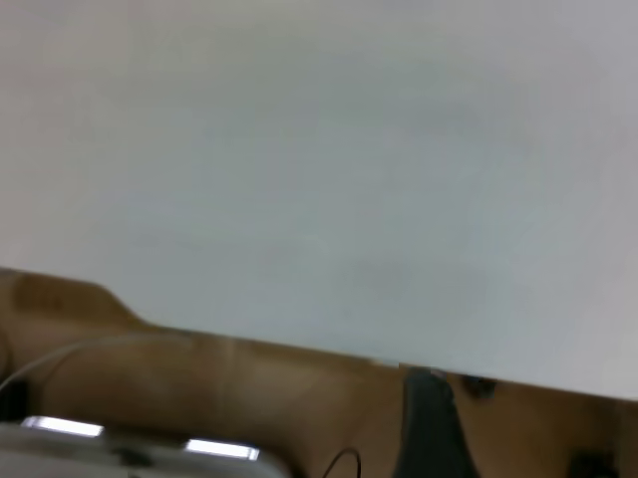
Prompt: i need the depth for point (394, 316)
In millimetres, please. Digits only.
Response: 460

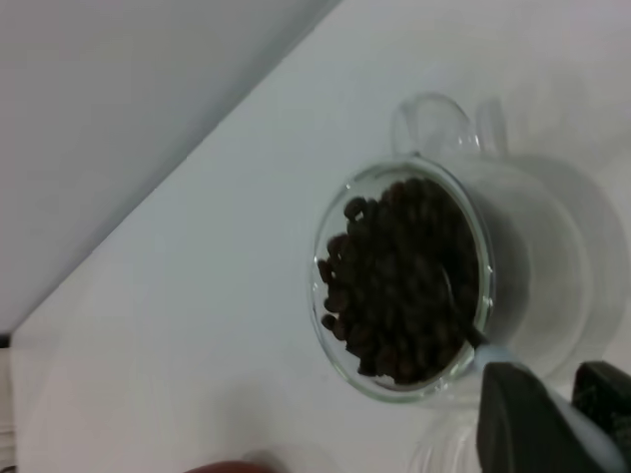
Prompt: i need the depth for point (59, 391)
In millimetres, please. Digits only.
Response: 726

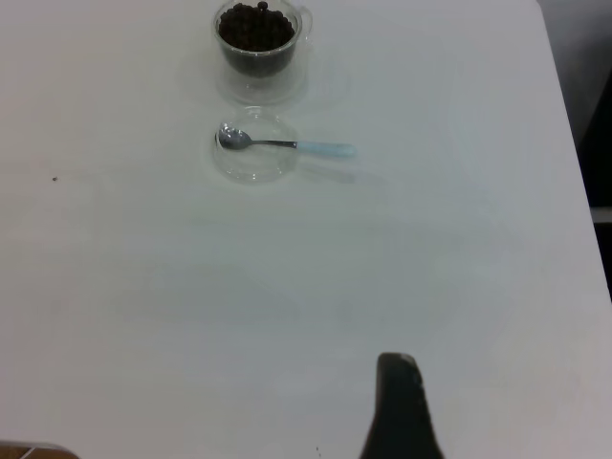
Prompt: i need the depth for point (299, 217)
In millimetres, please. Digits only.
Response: 545

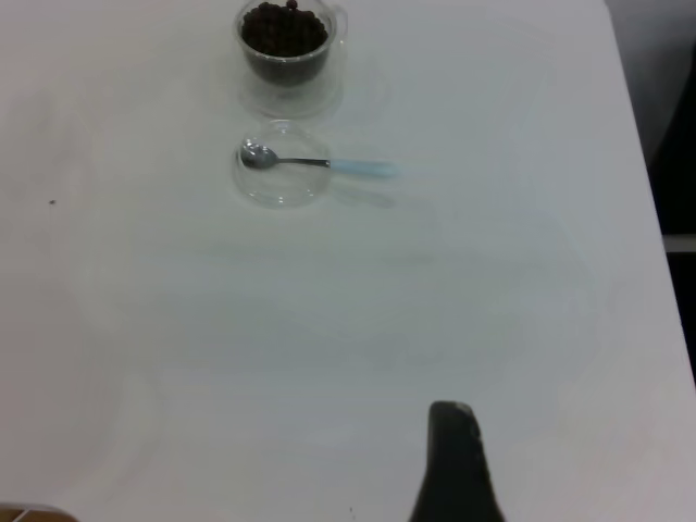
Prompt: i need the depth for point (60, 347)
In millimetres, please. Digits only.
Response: 492

